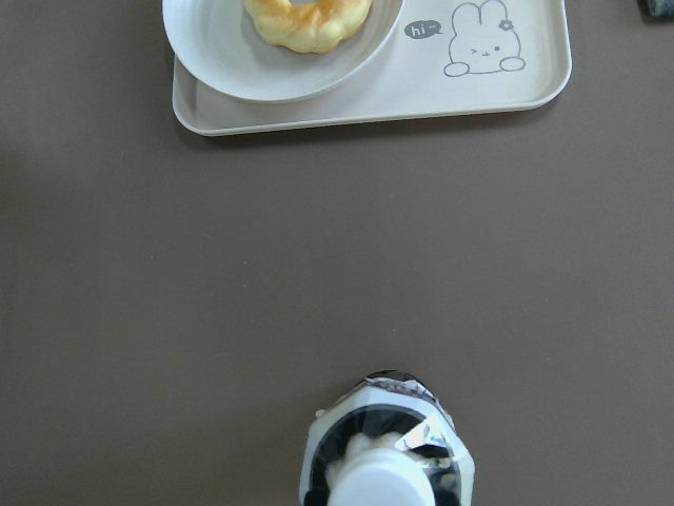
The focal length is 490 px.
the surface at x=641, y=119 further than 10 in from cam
Yes.

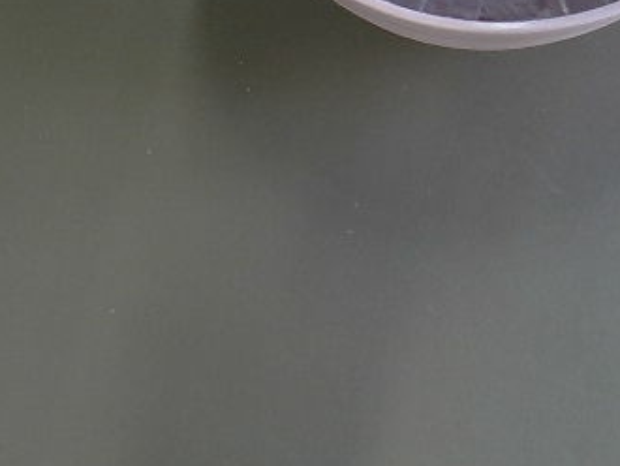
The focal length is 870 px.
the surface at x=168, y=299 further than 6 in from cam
Yes.

